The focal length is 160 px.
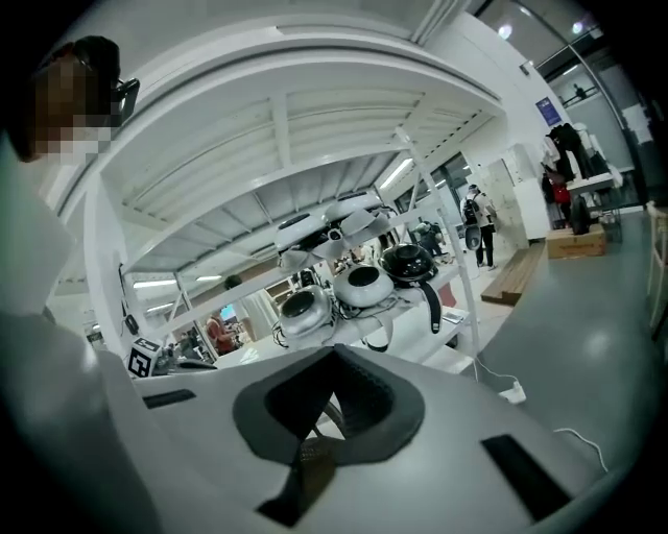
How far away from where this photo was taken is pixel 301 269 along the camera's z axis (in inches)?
26.38

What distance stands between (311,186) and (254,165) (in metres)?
1.372

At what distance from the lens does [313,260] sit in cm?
67.4

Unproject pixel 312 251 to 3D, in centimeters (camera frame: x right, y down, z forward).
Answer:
(-9.6, -7.3, 66.2)

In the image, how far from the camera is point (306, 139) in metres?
1.630

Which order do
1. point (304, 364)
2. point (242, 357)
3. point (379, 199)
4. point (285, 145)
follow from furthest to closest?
point (285, 145)
point (242, 357)
point (379, 199)
point (304, 364)

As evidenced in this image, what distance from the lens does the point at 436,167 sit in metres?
3.432

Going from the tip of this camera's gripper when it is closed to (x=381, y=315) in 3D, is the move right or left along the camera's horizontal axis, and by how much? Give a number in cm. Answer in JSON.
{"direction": "right", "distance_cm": 23.2}

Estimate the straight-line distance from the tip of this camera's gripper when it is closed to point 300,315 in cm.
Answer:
65.8

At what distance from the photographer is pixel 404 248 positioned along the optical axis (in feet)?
3.226

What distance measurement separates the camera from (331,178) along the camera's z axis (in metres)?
0.947

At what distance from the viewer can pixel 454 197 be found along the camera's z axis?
3446mm

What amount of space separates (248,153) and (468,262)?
4.552 m

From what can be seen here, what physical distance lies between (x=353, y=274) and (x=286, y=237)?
42.5 cm

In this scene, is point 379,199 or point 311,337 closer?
point 311,337

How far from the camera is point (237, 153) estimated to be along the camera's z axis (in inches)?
52.91

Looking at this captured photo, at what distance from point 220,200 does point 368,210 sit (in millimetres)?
707

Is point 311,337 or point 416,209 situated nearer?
point 311,337

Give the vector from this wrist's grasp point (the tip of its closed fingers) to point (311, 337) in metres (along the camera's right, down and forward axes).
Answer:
(-0.102, 0.261, 0.578)

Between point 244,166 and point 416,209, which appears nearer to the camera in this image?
point 416,209

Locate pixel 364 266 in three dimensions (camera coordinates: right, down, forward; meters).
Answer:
(0.176, -0.015, 0.928)

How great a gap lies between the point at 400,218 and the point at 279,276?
656 mm

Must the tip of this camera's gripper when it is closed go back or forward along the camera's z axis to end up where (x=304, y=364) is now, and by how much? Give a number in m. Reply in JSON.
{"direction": "back", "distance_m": 0.026}

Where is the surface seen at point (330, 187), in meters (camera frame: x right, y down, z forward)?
(-0.036, -0.600, 1.076)

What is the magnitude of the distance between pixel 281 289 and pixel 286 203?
15.142 ft

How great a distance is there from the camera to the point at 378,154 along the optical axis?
779mm

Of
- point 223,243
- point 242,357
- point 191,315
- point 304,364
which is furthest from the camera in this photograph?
point 223,243
